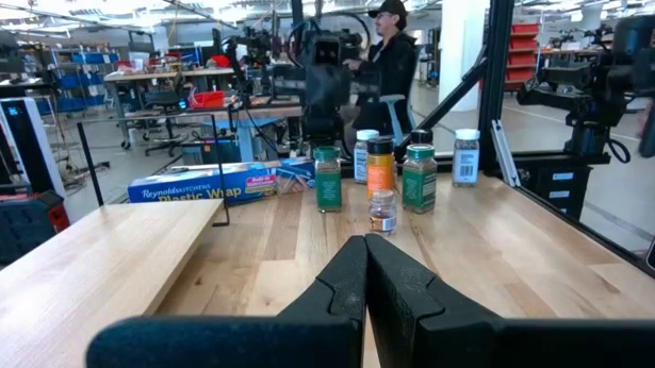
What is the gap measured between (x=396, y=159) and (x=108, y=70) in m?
4.327

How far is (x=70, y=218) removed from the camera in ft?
7.928

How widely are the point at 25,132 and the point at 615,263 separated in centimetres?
313.2

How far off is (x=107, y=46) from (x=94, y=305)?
4430mm

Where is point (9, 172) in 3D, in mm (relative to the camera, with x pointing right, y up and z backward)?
(-2508, 87, -2736)

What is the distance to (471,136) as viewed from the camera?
0.639 meters

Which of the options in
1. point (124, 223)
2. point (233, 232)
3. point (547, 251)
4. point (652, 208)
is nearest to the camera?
point (547, 251)

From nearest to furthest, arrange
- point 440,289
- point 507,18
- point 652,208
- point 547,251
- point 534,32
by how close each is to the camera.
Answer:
point 440,289 → point 547,251 → point 507,18 → point 652,208 → point 534,32

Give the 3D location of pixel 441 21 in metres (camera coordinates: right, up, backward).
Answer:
(1.282, 1.825, -3.865)

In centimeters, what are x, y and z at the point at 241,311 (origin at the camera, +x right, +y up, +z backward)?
(-9.1, -13.5, -36.4)

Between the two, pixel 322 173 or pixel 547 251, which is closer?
pixel 547 251

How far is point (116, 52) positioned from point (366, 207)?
438.1cm

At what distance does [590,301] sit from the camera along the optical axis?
0.344 m

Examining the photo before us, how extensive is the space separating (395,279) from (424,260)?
1.262 ft

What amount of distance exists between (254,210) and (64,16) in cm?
447.4

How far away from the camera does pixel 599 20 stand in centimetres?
363.5

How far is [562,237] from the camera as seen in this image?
46.6cm

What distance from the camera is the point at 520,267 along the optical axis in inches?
16.03

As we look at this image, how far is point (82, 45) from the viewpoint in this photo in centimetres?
378.8

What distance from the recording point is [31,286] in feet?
1.141

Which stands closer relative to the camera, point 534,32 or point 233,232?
point 233,232

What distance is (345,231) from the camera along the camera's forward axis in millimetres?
525

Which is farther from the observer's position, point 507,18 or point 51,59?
point 51,59
